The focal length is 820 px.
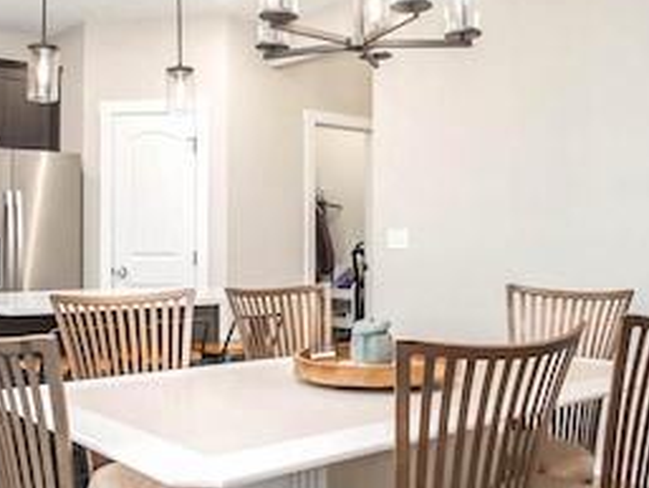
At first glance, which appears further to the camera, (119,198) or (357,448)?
(119,198)

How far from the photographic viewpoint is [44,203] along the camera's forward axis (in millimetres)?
5406

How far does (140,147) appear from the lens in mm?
5616

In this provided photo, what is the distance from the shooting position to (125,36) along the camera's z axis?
567 centimetres

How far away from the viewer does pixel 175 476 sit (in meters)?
1.31

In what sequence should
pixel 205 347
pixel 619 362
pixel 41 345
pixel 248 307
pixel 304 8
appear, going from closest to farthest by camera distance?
pixel 41 345 → pixel 619 362 → pixel 248 307 → pixel 205 347 → pixel 304 8

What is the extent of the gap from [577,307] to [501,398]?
64.8 inches

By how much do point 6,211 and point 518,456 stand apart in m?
4.44

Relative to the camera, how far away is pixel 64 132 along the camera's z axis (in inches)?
231

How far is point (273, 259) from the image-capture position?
5.82m

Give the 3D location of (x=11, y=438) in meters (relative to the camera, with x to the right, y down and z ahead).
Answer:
(-0.61, 0.38, 1.54)

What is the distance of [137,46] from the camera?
5676 millimetres

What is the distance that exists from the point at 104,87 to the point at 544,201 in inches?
123

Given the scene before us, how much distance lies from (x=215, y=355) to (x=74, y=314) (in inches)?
48.1

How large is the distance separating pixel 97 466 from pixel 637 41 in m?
3.05

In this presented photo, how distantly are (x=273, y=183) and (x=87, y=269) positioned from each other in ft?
4.82

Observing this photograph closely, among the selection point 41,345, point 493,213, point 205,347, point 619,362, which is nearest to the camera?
point 41,345

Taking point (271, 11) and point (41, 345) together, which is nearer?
point (41, 345)

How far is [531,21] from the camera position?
4319 millimetres

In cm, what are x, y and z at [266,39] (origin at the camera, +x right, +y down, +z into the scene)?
(-18, -61, 245)

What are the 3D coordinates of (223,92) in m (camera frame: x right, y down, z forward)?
(-0.70, -1.03, 5.57)

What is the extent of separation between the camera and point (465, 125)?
4.57m

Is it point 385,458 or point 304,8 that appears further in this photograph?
point 304,8
